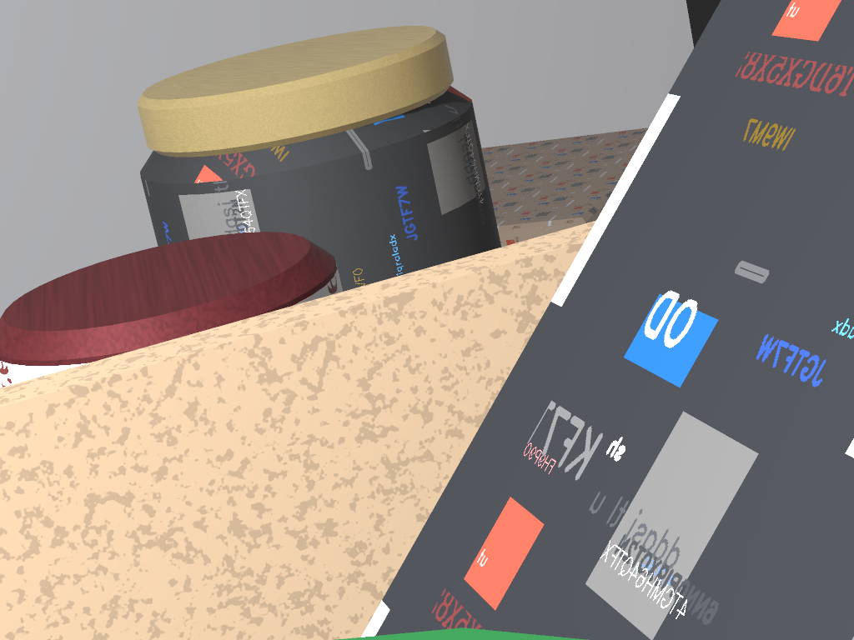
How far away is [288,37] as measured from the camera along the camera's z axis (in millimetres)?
3055

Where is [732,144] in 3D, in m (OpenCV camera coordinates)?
(0.041, -0.024, 0.261)

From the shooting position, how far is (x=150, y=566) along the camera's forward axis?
31.6 cm

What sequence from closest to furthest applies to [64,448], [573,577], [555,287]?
[573,577], [64,448], [555,287]

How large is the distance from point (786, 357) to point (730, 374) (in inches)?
0.41

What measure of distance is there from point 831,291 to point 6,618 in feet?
0.50

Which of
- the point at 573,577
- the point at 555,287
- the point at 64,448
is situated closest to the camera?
the point at 573,577

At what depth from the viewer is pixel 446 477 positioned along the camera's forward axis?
0.33m

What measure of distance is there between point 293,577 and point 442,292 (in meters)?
0.05

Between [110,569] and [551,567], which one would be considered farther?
[110,569]

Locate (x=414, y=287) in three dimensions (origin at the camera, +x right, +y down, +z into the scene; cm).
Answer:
(-0.2, -0.5, 32.2)

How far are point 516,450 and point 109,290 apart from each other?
0.370 feet

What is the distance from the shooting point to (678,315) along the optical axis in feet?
0.82

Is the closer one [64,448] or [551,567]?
[551,567]

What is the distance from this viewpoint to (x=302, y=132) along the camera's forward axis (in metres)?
0.47

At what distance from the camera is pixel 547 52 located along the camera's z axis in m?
3.26

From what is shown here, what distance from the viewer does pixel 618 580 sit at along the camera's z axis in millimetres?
233

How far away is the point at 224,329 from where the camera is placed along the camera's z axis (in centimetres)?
32.1

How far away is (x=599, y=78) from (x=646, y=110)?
0.11m

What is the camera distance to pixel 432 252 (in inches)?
18.92

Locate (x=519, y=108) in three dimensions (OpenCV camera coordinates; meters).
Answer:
(0.155, -0.356, 3.255)

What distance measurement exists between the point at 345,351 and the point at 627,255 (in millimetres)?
64
